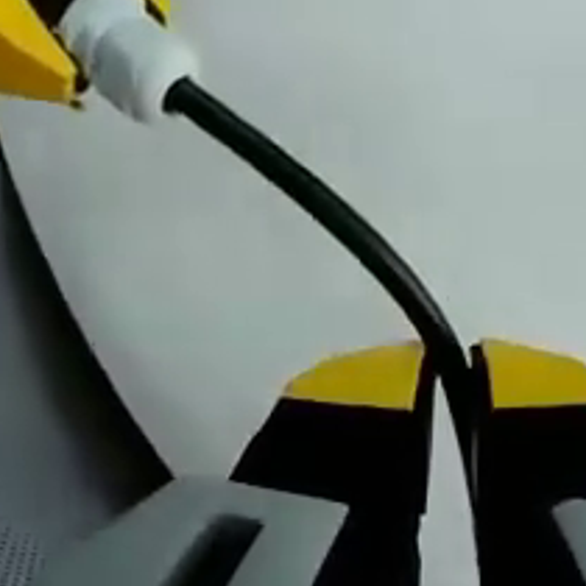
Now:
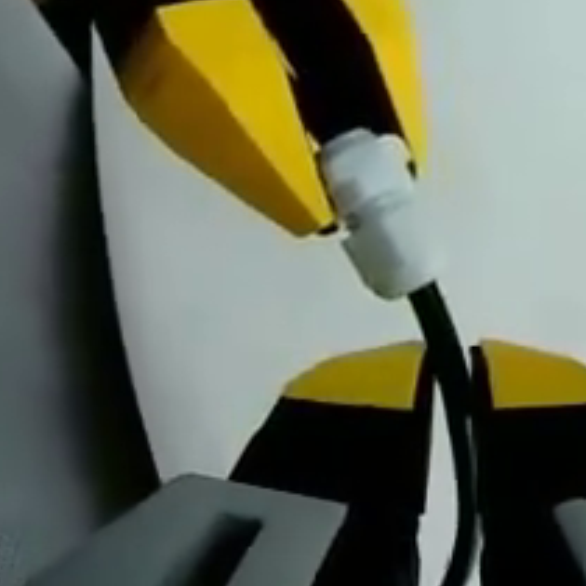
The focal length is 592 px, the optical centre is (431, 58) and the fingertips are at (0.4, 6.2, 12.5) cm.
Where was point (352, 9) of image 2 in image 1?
out of view
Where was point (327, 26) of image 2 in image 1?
out of view
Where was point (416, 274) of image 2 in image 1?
[158, 76]
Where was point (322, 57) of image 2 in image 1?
out of view
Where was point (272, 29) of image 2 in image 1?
out of view
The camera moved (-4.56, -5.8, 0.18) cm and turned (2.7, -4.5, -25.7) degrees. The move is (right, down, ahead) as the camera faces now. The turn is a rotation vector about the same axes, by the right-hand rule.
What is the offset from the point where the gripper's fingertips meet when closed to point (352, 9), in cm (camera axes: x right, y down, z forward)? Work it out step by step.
In image 1: out of view, so can't triangulate
Depth ≈ 13.5 cm
Right of the camera = (x − centre x) × depth / focal length = (352 − 431) × 13.5 / 592 = -1.8 cm
Down from the camera = (y − centre y) × depth / focal length = (9 − 58) × 13.5 / 592 = -1.1 cm
From the fingertips = (right, down, depth) − fingertips = (-1.8, -1.1, 13.5) − (0.4, 6.2, 12.5) = (-2.2, -7.3, 1.0) cm
Between the fingers? no
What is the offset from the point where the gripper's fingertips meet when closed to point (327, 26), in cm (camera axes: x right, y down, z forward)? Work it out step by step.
In image 1: out of view, so can't triangulate
Depth ≈ 13.3 cm
Right of the camera = (x − centre x) × depth / focal length = (327 − 431) × 13.3 / 592 = -2.3 cm
Down from the camera = (y − centre y) × depth / focal length = (26 − 58) × 13.3 / 592 = -0.7 cm
From the fingertips = (right, down, depth) − fingertips = (-2.3, -0.7, 13.3) − (0.4, 6.2, 12.5) = (-2.7, -6.9, 0.8) cm
Between the fingers? no
